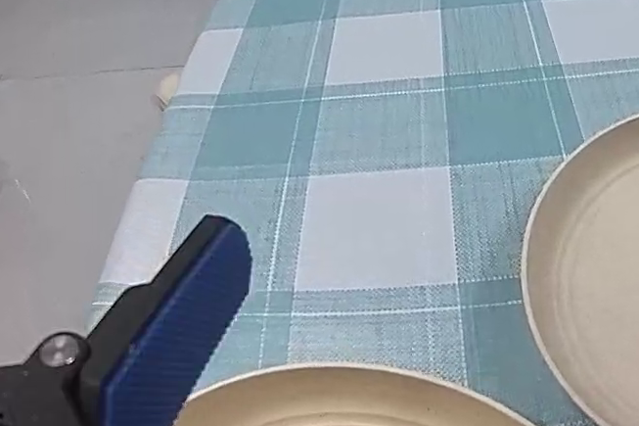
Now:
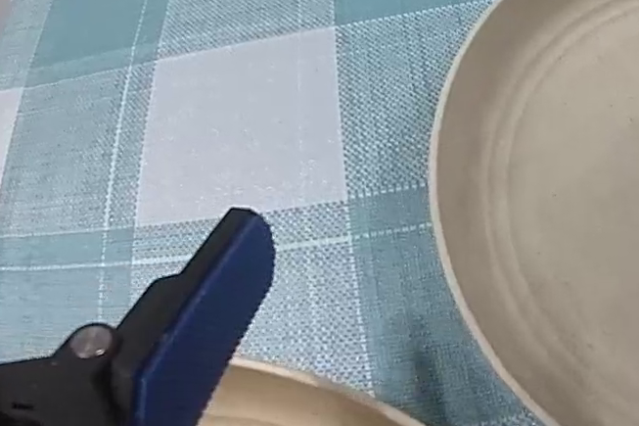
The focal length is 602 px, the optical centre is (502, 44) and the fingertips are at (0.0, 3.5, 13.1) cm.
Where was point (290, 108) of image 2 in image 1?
[416, 220]
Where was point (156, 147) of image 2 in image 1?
[310, 237]
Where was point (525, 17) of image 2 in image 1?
[588, 168]
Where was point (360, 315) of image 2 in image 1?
[464, 356]
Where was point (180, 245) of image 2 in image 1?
[331, 305]
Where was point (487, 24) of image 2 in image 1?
[561, 173]
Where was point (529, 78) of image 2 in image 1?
[588, 210]
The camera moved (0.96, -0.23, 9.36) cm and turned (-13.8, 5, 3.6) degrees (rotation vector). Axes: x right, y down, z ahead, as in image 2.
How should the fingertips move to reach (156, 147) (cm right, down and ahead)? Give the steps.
In image 1: (310, 237)
Lens distortion: too large to triangulate
Depth ≈ 18.6 cm
Right of the camera ≈ -12.3 cm
Down from the camera ≈ 3.7 cm
Offset = (right, down, depth) − fingertips = (-12.3, 3.7, 18.6) − (0.0, 3.5, 13.1) = (-12.3, 0.2, 5.5) cm
Is that point where the fingertips would close? no
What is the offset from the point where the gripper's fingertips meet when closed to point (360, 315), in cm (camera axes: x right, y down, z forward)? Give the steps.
In image 1: (464, 356)
Lens distortion: too large to triangulate
Depth ≈ 15.2 cm
Right of the camera ≈ -3.9 cm
Down from the camera ≈ 7.5 cm
Offset = (right, down, depth) − fingertips = (-3.9, 7.5, 15.2) − (0.0, 3.5, 13.1) = (-3.9, 4.0, 2.1) cm
Is that point where the fingertips would close? no
